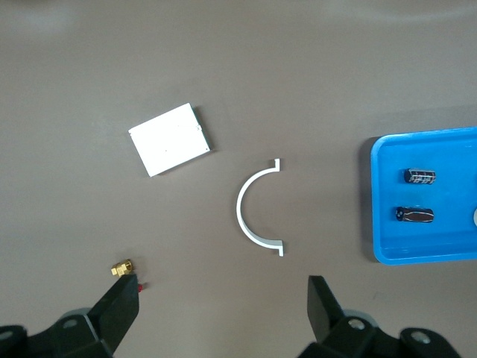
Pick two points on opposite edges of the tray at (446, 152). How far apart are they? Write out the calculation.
True size ≈ 26.1 cm
Opposite edges: (423, 132), (427, 261)
Size in the image = √((427 - 423)² + (261 - 132)²) = 129 px
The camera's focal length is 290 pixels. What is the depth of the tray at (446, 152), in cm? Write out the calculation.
Depth = focal length × true size / size in the image = 290 × 26.1 / 129 = 58.7 cm
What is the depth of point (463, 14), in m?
0.547
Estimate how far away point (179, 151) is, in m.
0.556
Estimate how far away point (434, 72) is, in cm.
56.2
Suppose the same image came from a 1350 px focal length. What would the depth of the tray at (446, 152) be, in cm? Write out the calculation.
Depth = focal length × true size / size in the image = 1350 × 26.1 / 129 = 273.1 cm
